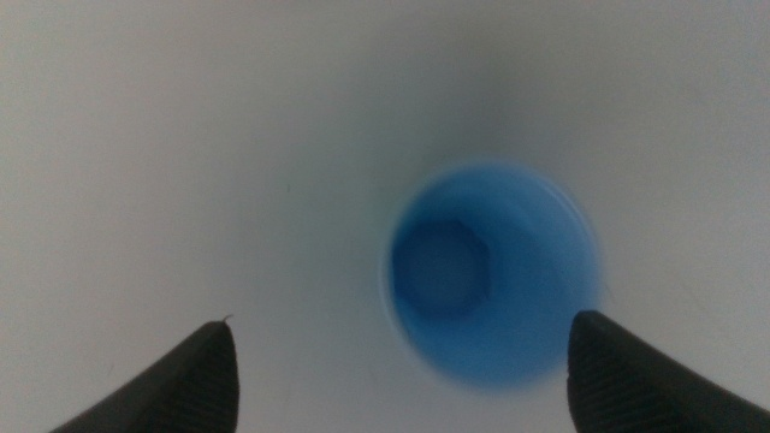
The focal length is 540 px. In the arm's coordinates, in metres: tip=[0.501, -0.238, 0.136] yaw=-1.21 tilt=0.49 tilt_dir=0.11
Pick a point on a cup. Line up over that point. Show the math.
Cup: at (493, 289)
Spot straight below the gripper: (365, 309)
Error right in the image ≈ 0.059 m
Error up in the image ≈ 0.006 m
Image right, in the arm's axes = (cos(yaw), sin(yaw)) = (cos(-1.21), sin(-1.21)) = (0.353, -0.936)
Image up, in the arm's axes = (-sin(yaw), cos(yaw)) = (0.936, 0.353)
Move = error right * image right + error up * image up = 0.059 * (0.353, -0.936) + 0.006 * (0.936, 0.353) = (0.026, -0.053) m
Target = tip + move = (0.501, -0.238) + (0.026, -0.053) = (0.527, -0.291) m
Length of the move = sqrt(0.026^2 + (-0.053)^2) = 0.059 m
Lined up before moving (within 0.02 m)? 0.059 >= 0.02, so no
